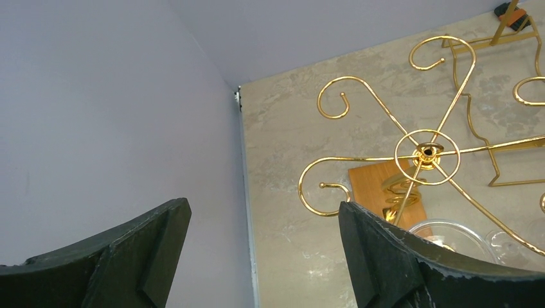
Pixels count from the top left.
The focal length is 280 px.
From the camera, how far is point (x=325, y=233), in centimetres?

56.6 centimetres.

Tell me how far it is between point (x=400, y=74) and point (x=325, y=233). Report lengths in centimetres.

It's about 41.1 centimetres.

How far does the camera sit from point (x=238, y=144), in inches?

Around 28.2 inches.

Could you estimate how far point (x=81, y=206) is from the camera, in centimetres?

Somewhere near 27.3 centimetres.

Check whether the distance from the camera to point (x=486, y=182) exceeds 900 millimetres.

Nope

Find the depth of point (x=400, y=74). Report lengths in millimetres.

Close to 648 millimetres.

